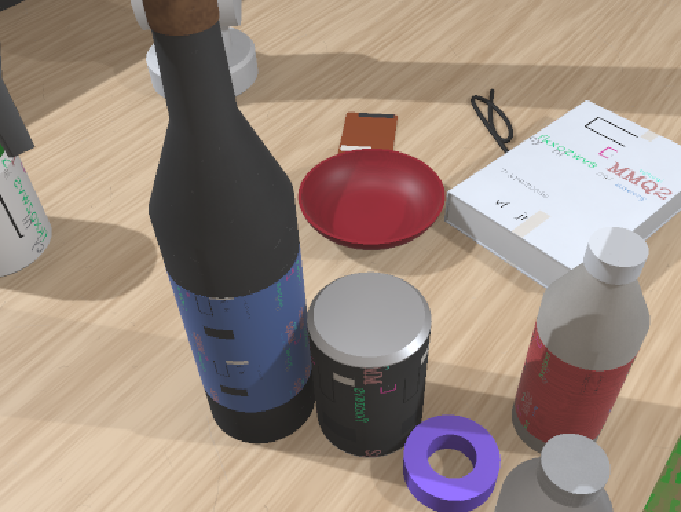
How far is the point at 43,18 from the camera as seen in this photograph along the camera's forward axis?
92.6 centimetres

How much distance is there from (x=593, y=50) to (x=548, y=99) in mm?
122

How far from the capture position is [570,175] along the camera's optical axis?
0.62 metres

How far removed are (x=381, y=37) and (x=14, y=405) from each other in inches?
23.12

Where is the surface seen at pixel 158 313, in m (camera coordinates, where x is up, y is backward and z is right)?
(-0.046, -0.566, -0.145)

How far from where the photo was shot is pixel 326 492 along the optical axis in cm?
45.0

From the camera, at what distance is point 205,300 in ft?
1.23

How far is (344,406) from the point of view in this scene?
1.396 ft

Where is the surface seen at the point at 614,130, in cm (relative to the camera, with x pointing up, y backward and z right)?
(11.6, -66.1, 25.5)

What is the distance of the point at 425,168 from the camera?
638 mm

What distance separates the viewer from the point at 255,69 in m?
0.80

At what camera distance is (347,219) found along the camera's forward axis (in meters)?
0.63

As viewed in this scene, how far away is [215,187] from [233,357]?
0.381 ft

